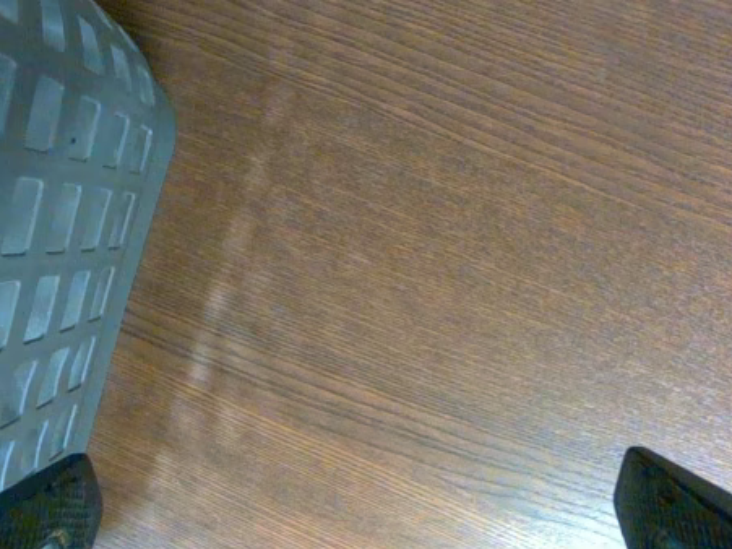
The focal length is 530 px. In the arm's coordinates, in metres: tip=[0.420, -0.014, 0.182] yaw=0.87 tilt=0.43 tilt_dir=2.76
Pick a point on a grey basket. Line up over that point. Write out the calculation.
Grey basket: at (8, 132)
Spot straight below the gripper: (410, 338)
Offset right in the picture ~ -0.117 m
Offset up in the picture ~ 0.079 m
Picture right, in the arm's axes = (cos(yaw), sin(yaw)) = (cos(0.87), sin(0.87)) = (0.645, 0.764)
Picture up, in the arm's axes = (-sin(yaw), cos(yaw)) = (-0.764, 0.645)
Move = offset right * picture right + offset up * picture up = -0.117 * (0.645, 0.764) + 0.079 * (-0.764, 0.645) = (-0.136, -0.038) m
Target = tip + move = (0.420, -0.014) + (-0.136, -0.038) = (0.284, -0.052) m
Length of the move = sqrt((-0.136)**2 + (-0.038)**2) = 0.141 m
Already lined up (within 0.02 m)? 0.141 >= 0.02, so no
